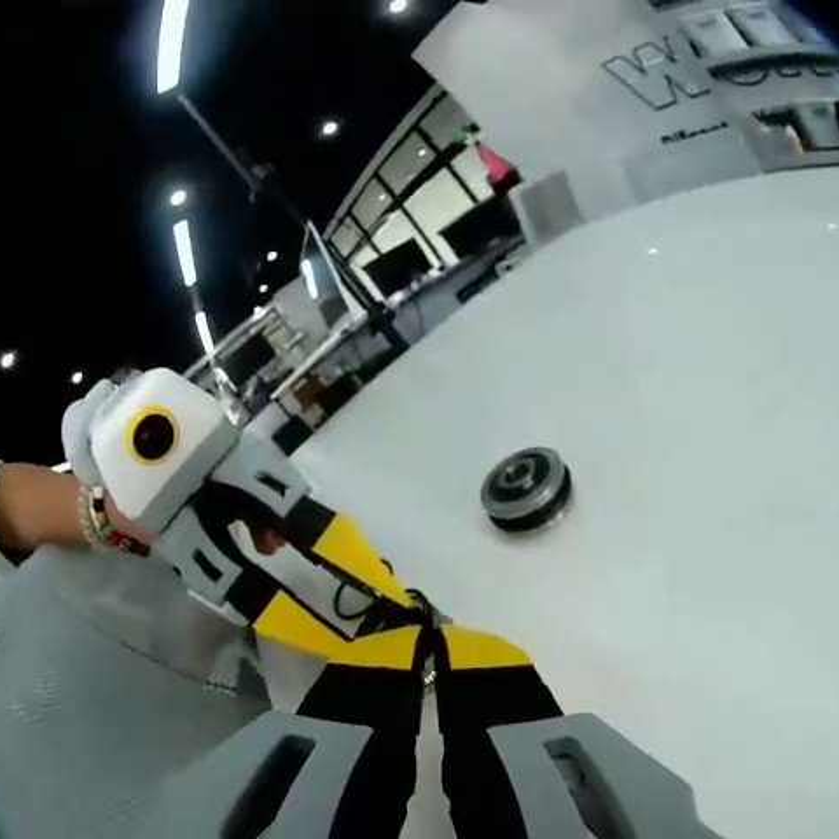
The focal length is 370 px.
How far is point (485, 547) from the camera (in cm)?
16.7
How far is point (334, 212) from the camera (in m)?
3.869
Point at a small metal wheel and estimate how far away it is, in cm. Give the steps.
Location: (526, 490)
Edges: (486, 513), (569, 471)
Span in the image = √((569 - 486)² + (513 - 471)²) = 93 px
True span ≈ 4.0 cm
Depth = focal length · true span / span in the image = 370 · 4.0 / 93 = 15.9 cm
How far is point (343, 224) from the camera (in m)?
4.229
